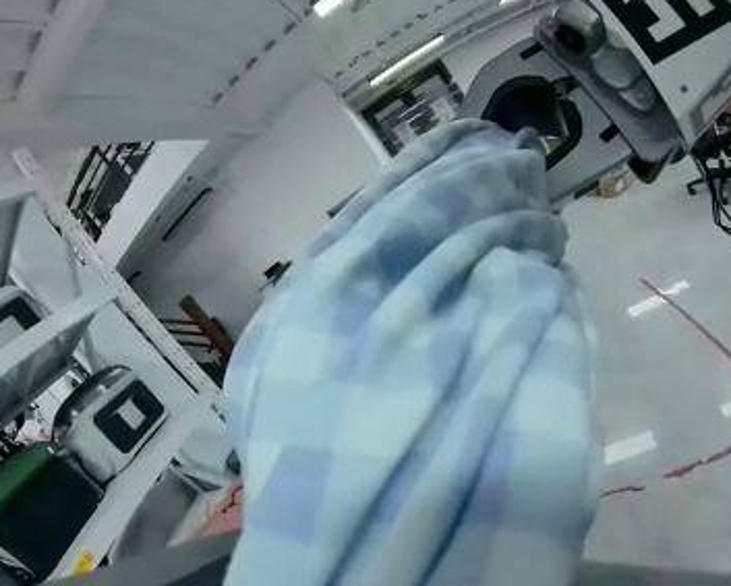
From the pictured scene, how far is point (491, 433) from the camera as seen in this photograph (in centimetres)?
6.8

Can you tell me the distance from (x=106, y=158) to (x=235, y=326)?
318.2 centimetres

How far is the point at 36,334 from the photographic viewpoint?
48.0cm

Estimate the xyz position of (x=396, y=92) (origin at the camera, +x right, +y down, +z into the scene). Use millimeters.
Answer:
(620, -3624, 5373)

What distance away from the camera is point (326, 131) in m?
4.006

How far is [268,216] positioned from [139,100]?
2.477m

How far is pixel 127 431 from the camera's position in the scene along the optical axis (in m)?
0.668

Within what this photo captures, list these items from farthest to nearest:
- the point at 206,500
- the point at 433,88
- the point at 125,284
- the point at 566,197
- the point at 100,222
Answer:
the point at 433,88 > the point at 100,222 > the point at 206,500 > the point at 125,284 > the point at 566,197

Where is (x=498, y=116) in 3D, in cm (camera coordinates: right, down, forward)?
(8.8, -11.7, 19.5)

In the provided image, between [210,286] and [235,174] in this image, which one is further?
[210,286]

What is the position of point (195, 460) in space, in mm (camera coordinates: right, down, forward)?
(-736, 718, 1099)

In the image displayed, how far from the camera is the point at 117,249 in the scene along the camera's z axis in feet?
11.684

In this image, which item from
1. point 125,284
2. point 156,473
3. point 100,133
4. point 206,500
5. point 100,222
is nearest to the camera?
point 156,473

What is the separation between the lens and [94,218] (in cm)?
361.1

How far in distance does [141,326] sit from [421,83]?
6169 millimetres

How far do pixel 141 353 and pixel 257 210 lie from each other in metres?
3.663

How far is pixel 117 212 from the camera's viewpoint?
3.332 m

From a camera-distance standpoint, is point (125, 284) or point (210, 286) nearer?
point (125, 284)

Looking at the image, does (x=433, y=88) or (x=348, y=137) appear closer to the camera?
(x=348, y=137)

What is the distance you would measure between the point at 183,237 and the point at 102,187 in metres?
1.389

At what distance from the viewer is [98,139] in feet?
5.277

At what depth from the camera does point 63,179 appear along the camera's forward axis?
3210mm

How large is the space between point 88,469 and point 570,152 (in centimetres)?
108.0
